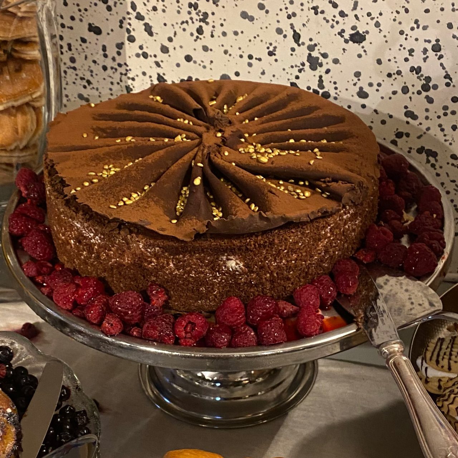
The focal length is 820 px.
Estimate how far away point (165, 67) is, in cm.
78.2
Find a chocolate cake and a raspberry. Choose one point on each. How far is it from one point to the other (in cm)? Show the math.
Chocolate cake: pixel (209, 189), depth ≈ 59.2 cm
Raspberry: pixel (326, 290), depth ≈ 57.0 cm
Difference in the image plane ≈ 10.8 cm
Depth difference = 59.2 − 57.0 = 2.2 cm
Straight-line distance = √(difference in the image plane² + depth difference²) = √(10.8² + 2.2²) = 11.0 cm
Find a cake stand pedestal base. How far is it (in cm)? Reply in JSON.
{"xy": [228, 394], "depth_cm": 66.1}
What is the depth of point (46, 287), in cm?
58.6
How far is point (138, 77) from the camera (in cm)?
79.4
